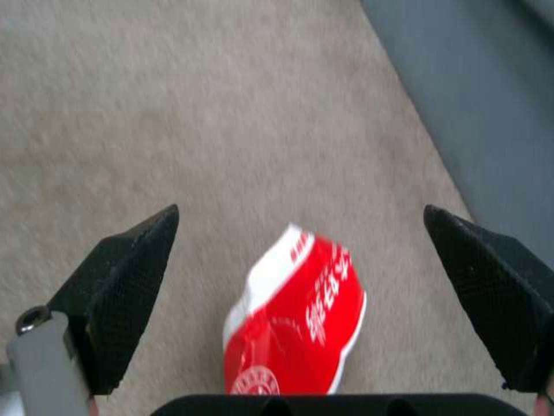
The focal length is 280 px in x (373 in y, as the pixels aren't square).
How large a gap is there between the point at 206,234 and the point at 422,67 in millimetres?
422

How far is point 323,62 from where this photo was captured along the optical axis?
486mm

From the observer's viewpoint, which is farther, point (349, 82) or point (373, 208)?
point (349, 82)

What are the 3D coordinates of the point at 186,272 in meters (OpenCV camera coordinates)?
(-0.081, 0.043, 0.252)

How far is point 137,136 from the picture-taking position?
0.305 metres

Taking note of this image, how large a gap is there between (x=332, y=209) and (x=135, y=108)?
24.4 cm

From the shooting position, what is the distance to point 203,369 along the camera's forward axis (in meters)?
0.220

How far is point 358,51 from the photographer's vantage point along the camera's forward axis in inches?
21.42

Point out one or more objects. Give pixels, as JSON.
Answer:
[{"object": "crushed red-and-white cup", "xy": [300, 324]}]

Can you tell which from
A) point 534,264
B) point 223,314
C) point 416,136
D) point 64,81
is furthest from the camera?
point 416,136

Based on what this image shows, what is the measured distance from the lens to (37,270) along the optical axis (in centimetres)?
21.9

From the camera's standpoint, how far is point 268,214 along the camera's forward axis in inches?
12.02

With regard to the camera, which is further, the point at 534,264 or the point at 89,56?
the point at 89,56

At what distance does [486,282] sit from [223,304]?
0.663 feet

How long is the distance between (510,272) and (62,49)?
1.444 feet

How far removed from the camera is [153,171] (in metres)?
0.290

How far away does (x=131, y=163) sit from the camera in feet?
0.942

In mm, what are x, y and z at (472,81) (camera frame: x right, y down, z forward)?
(277, -136, 396)
